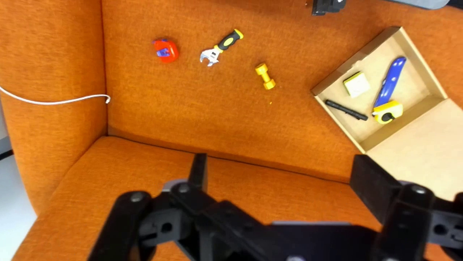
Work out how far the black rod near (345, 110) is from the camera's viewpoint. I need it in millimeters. 747 millimeters.
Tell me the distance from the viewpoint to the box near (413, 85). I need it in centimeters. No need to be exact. 73 centimeters.
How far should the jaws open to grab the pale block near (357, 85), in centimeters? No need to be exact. 6 centimeters.
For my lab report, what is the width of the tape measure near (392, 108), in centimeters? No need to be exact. 5 centimeters.
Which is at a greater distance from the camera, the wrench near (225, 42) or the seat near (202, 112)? The seat.
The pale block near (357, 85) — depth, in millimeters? 710 millimeters.
